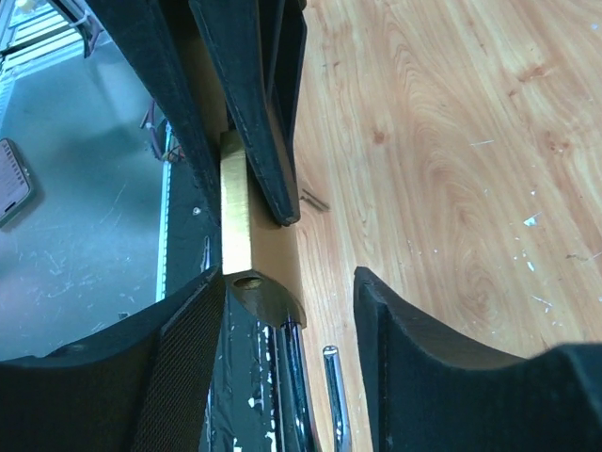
Operator: Quick one: the point at (366, 19) or the point at (184, 70), which is farther out from the camera?
Robot: the point at (366, 19)
Operator: Let me know the depth of the point at (255, 414).
Robot: 36.4 cm
Operator: Farther one, the point at (430, 75) or the point at (510, 346)?
Robot: the point at (430, 75)
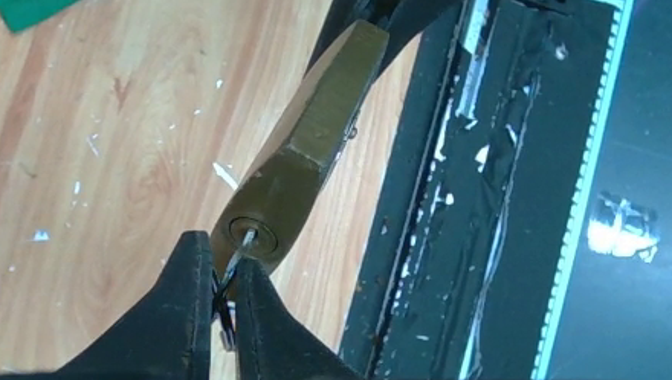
Operator: Let me know the depth of the point at (205, 112).
Robot: 46.7 cm
Operator: Farther one, the point at (98, 54) or the point at (657, 246)?
Robot: the point at (657, 246)
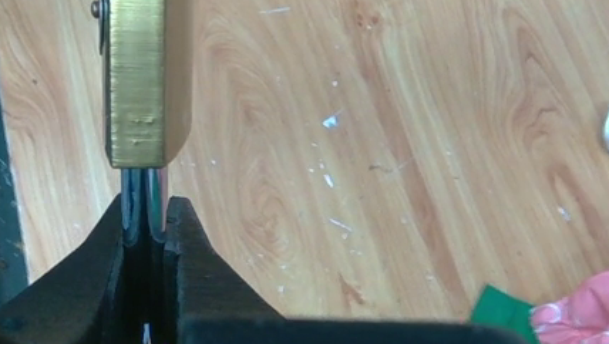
Operator: Let me know the depth of the point at (505, 317).
Robot: 41.3 cm
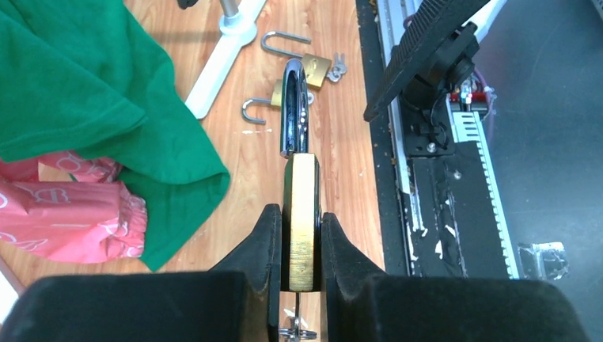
Operator: Let me know the depth of the point at (52, 227).
Robot: 31.0 cm
